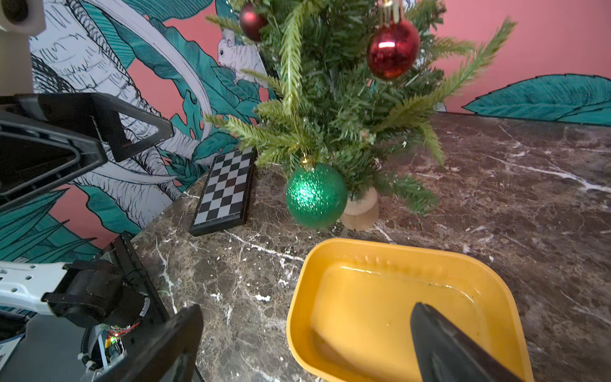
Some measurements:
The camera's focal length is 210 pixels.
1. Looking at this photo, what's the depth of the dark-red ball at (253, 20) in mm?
169 millimeters
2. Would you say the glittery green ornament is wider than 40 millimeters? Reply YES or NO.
YES
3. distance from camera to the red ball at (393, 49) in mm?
117 millimeters
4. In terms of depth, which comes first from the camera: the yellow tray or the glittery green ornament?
The glittery green ornament
